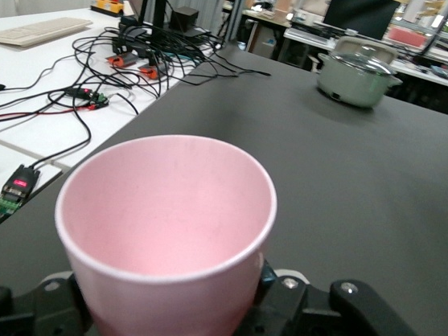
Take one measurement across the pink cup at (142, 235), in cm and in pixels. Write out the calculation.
Real span ~ 6.3 cm
Edge pixels: (59, 235), (268, 235)
Span in pixels = 268 - 59 = 209 px
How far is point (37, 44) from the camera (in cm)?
95.7
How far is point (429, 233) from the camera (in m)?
0.575
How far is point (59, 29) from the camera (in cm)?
106.7
